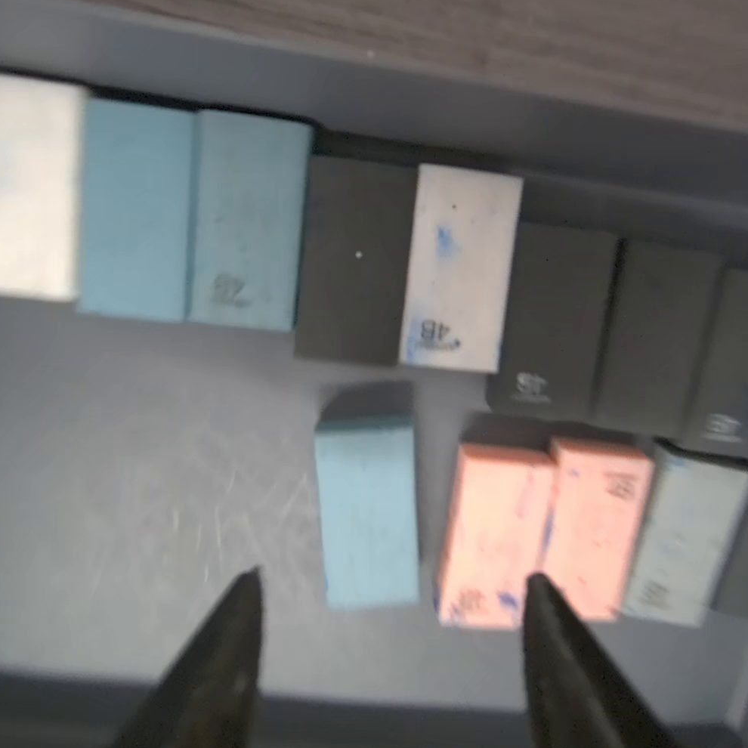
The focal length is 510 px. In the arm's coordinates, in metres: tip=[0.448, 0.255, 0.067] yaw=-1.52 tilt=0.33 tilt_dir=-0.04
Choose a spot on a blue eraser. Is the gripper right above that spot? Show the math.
Blue eraser: pixel (369, 517)
Where the gripper would land: (404, 505)
Error right in the image ≈ -0.008 m
Error up in the image ≈ -0.003 m
Image right, in the arm's axes = (cos(yaw), sin(yaw)) = (cos(-1.52), sin(-1.52)) = (0.051, -0.999)
Image up, in the arm's axes = (-sin(yaw), cos(yaw)) = (0.999, 0.051)
Move = error right * image right + error up * image up = -0.008 * (0.051, -0.999) + (-0.003) * (0.999, 0.051) = (-0.003, 0.008) m
Goal = tip + move = (0.448, 0.255) + (-0.003, 0.008) = (0.445, 0.263) m
Length of the move = sqrt((-0.003)^2 + 0.008^2) = 0.009 m
Lined up (within 0.02 m)? 0.009 < 0.02, so yes
